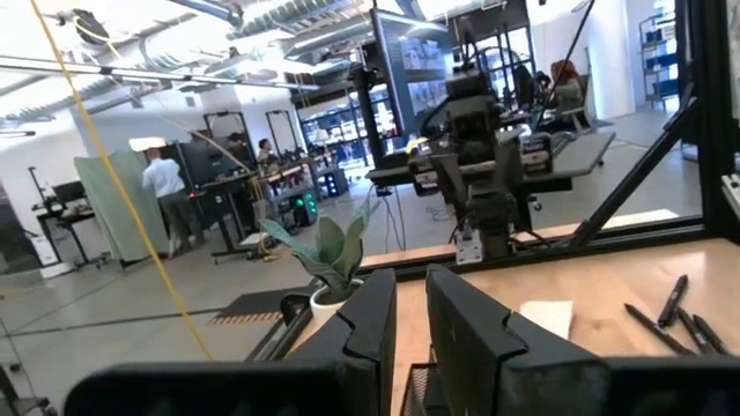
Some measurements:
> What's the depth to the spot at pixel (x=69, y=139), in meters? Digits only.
5.164
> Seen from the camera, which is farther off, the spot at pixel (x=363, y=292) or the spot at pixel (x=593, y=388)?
spot at pixel (x=363, y=292)
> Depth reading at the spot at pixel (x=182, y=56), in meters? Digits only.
4.675
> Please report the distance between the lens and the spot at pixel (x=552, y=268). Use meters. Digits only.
0.659
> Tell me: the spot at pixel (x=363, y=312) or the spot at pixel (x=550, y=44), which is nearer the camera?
spot at pixel (x=363, y=312)
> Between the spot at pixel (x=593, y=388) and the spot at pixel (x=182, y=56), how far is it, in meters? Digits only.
5.597
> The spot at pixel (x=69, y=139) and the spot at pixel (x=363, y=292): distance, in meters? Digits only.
6.684
